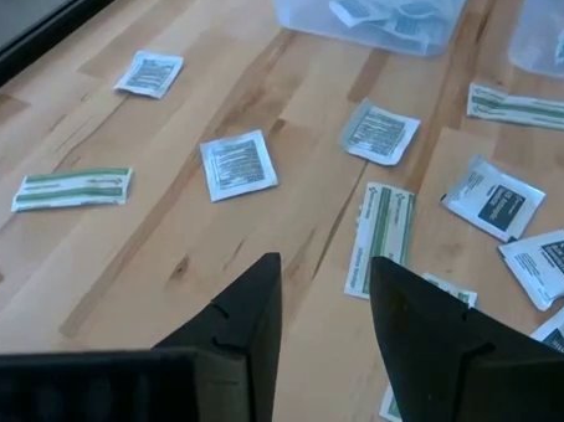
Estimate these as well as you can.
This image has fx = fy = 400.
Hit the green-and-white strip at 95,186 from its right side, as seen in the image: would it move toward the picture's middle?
no
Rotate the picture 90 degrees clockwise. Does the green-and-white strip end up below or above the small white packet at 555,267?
above
